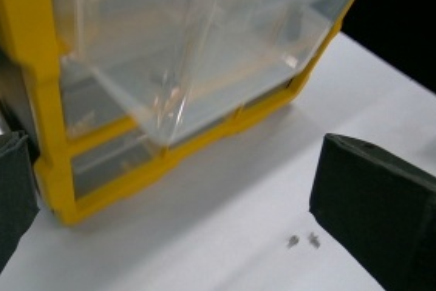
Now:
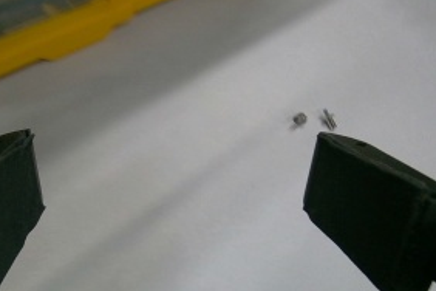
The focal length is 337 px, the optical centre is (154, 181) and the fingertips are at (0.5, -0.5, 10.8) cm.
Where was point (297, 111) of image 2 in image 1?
[292, 233]
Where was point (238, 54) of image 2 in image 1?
[250, 189]
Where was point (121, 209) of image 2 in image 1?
out of view
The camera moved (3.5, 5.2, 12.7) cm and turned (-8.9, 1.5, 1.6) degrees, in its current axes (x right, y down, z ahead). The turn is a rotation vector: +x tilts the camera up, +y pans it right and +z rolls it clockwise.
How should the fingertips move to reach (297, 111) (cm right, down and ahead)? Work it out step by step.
Match in image 1: (292, 233)
Lens distortion: small
With the camera's turn undone = (292, 233) rotated by (8.9, -1.5, -1.6) degrees = (281, 176)
Shift in y = 176 - 111 = 65 px
Pixels from centre = 176 - 181 = -5 px
Depth = (focal length * move down - pixels from centre * move ahead) / shift = (337 * 5.2 - (-5) * 12.7) / 65 = (1752.4 - (-63.5)) / 65 = 1815.9 / 65 = 27.9 cm
Right of the camera = (x - centre x) * depth / focal length = (297 - 154) * 27.9 / 337 = 11.8 cm
Down from the camera = (y - centre y) * depth / focal length = (111 - 181) * 27.9 / 337 = -5.8 cm
Offset = (right, down, depth) - fingertips = (11.8, -5.8, 27.9) - (0.5, -0.5, 10.8) = (11.3, -5.3, 17.1) cm
Is that point where the fingertips would close? no
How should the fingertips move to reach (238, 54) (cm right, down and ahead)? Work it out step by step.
Match in image 1: (250, 189)
Lens distortion: small
With the camera's turn undone = (250, 189) rotated by (8.9, -1.5, -1.6) degrees = (241, 134)
Shift in y = 134 - 54 = 80 px
Pixels from centre = 134 - 181 = -47 px
Depth = (focal length * move down - pixels from centre * move ahead) / shift = (337 * 5.2 - (-47) * 12.7) / 80 = (1752.4 - (-596.9)) / 80 = 2349.3 / 80 = 29.4 cm
Right of the camera = (x - centre x) * depth / focal length = (238 - 154) * 29.4 / 337 = 7.3 cm
Down from the camera = (y - centre y) * depth / focal length = (54 - 181) * 29.4 / 337 = -11.1 cm
Offset = (right, down, depth) - fingertips = (7.3, -11.1, 29.4) - (0.5, -0.5, 10.8) = (6.8, -10.6, 18.6) cm
Is that point where the fingertips would close? no
